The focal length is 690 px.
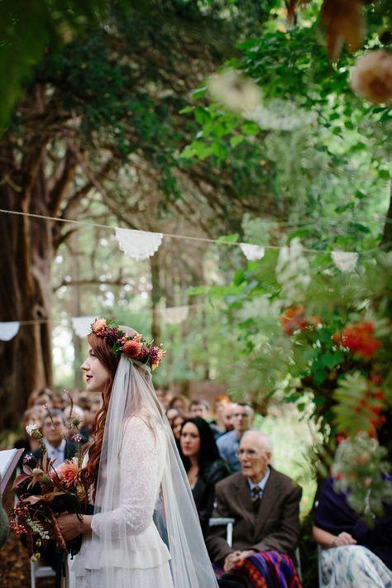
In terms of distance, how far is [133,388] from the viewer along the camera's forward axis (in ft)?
11.1

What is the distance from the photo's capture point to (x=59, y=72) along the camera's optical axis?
8.99 metres

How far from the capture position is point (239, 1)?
889 cm

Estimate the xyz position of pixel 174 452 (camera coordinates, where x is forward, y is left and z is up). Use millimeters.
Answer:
(3650, 112, -841)

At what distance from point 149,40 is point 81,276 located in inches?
658

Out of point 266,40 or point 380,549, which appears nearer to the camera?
point 380,549

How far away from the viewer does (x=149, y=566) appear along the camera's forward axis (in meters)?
3.16

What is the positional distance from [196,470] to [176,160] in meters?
4.68

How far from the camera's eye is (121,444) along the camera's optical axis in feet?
10.4

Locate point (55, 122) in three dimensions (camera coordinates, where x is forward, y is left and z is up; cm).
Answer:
(970, 197, 241)

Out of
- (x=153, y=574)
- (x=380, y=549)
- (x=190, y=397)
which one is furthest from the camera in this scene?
(x=190, y=397)

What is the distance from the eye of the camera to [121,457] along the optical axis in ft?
10.3

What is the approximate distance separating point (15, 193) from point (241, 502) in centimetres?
753

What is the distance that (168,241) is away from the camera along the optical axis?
1340cm

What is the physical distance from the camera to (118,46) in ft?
31.6

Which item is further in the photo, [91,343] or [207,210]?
[207,210]

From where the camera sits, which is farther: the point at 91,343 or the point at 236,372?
the point at 91,343

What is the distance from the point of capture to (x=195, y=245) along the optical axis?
47.2 feet

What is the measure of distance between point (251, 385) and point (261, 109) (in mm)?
3185

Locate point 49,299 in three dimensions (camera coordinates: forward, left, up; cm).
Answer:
(1223, 261, -10)

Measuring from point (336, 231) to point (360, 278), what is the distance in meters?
5.23

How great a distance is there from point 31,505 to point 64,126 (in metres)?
7.34

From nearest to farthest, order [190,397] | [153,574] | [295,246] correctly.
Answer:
[295,246]
[153,574]
[190,397]
